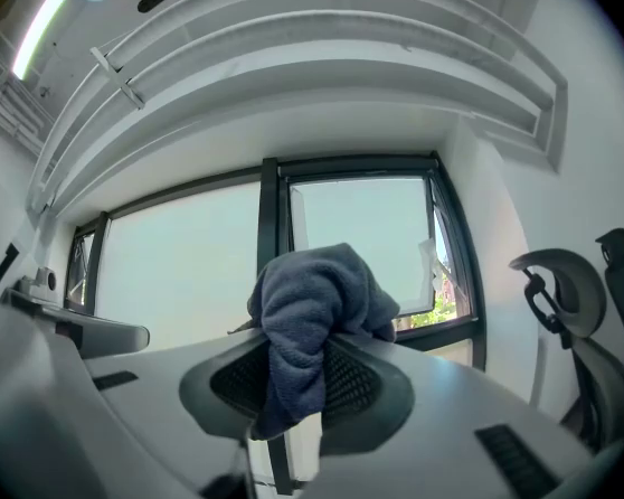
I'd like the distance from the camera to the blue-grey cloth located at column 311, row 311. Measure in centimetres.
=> Around 8.1 cm.
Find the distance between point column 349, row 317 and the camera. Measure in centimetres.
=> Its depth is about 9.1 cm.
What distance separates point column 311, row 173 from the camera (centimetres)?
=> 76.2 cm or so.
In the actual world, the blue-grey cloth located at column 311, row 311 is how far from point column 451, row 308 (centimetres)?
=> Roughly 112.4 cm in a straight line.
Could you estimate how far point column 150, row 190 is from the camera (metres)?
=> 0.828 m.
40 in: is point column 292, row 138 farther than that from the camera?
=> No.
